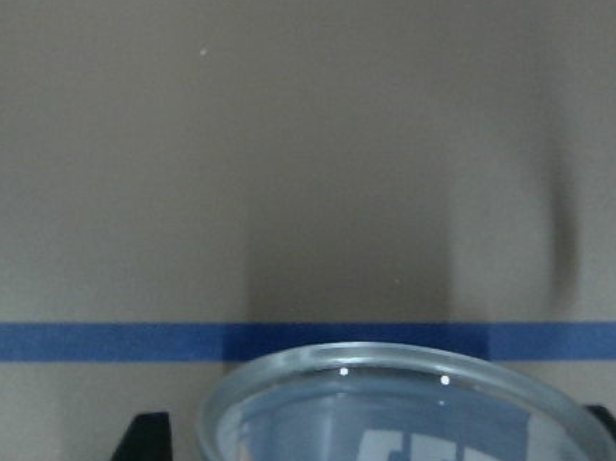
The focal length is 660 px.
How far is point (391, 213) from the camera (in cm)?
16.0
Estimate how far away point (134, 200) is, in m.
0.16
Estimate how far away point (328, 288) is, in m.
0.16
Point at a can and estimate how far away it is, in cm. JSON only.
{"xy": [344, 433], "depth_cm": 15.8}
